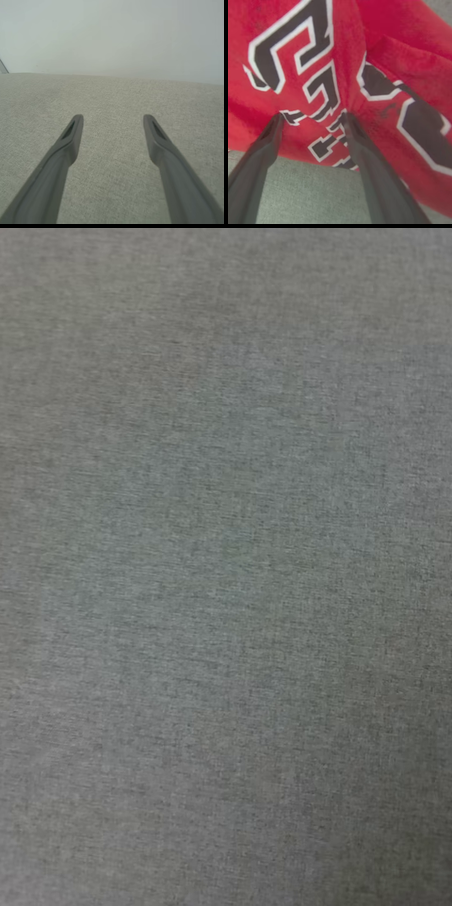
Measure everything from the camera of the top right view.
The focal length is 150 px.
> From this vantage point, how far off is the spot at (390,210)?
0.058m
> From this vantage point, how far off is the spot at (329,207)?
0.125m
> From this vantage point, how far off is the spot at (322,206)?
0.126m
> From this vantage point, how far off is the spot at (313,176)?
0.124m
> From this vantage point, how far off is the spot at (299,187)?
0.127m
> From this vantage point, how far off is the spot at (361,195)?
0.119m
